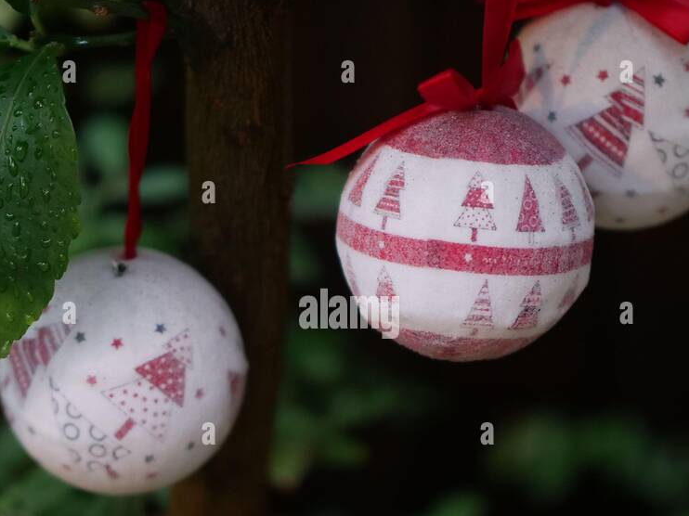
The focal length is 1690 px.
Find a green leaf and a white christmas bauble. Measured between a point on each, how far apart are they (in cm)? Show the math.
Green leaf: at (12, 234), depth ≈ 50.0 cm
White christmas bauble: at (466, 233), depth ≈ 48.7 cm
Gap across the image ≈ 13.3 cm
Depth gap = 50.0 - 48.7 = 1.3 cm
Distance = √(gap across the image² + depth gap²) = √(13.3² + 1.3²) = 13.4 cm
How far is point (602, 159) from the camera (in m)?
0.543
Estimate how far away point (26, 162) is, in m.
0.499
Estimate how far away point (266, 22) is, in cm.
54.6
